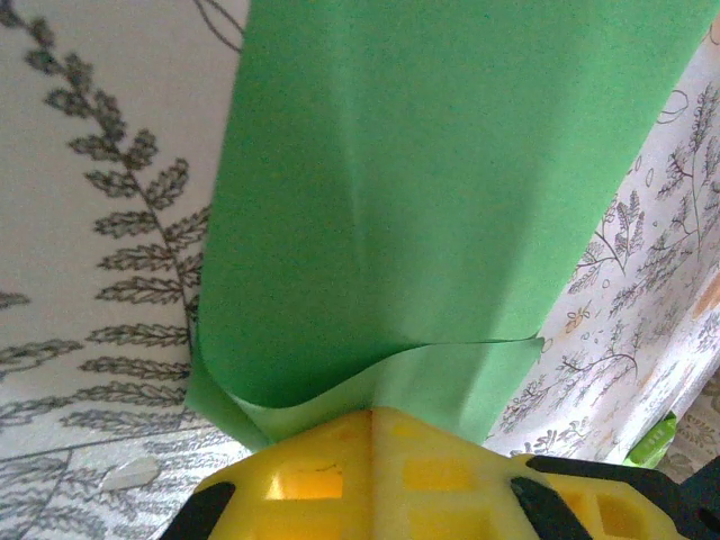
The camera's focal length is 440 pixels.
- Find the depth of the point at (x=399, y=485). In cm, please. Tell me briefly.
- That's 6.2 centimetres.
- Does the point at (x=591, y=145) fall at a range of less than 20 centimetres from the camera?
- yes
- I need the actual distance from the point at (x=304, y=342) to the point at (x=558, y=56), not the on-screen one. In cm, please. Tell me briefly.
- Around 6.4 centimetres, point to point.
- Which one is more in the foreground, the point at (x=558, y=56) or the point at (x=590, y=317)? Tell me briefly.
- The closer one is the point at (x=558, y=56).
